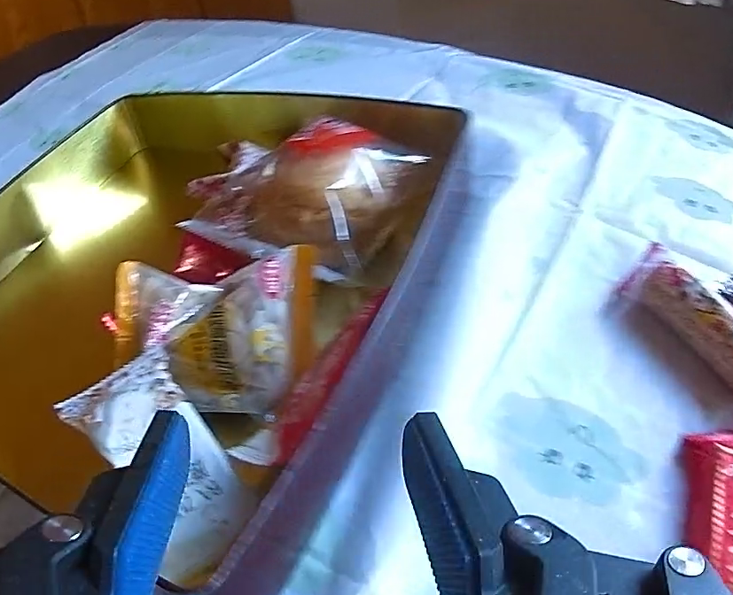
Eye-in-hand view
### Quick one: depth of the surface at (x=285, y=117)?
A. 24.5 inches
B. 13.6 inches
B

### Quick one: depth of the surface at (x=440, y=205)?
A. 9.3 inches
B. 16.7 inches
A

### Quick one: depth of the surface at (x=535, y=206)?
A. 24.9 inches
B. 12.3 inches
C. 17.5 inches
B

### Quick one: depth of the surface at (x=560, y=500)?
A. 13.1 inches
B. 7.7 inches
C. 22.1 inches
B

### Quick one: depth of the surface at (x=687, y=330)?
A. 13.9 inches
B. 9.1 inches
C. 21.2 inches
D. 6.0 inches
B

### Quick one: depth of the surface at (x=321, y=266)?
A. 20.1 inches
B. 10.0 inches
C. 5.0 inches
B

